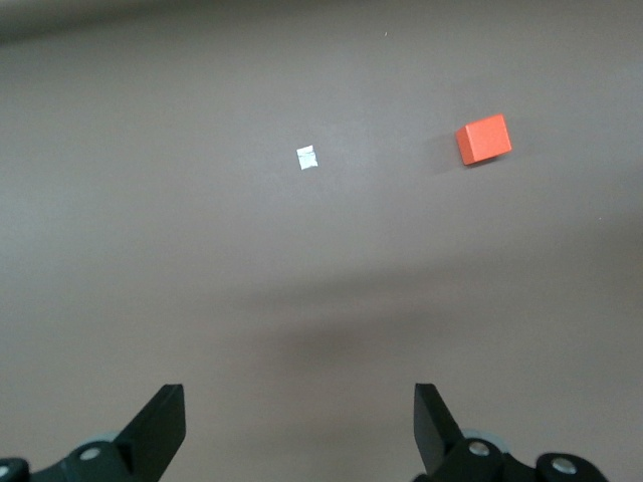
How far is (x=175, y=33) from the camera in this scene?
1.793 feet

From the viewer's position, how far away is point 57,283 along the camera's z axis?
594 mm

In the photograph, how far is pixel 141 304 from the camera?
0.591m

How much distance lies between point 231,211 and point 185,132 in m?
0.132

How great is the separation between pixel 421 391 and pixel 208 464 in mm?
598

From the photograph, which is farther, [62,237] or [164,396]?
[62,237]

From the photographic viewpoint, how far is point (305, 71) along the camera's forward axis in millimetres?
543

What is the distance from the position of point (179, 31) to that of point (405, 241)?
0.438m

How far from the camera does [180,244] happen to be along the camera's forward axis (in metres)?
0.578

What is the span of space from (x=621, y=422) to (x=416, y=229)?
1.380 feet

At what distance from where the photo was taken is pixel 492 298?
564 millimetres

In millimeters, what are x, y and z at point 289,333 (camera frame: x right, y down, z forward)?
(-52, 133, 584)

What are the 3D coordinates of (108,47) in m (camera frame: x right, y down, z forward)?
(-0.310, -0.284, 0.553)

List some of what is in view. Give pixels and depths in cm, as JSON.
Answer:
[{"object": "small pale scrap", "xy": [306, 159], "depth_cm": 55.6}]

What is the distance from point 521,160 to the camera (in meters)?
0.542

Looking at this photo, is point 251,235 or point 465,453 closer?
point 465,453

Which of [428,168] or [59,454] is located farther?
[59,454]

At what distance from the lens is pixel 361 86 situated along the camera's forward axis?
1.778 feet
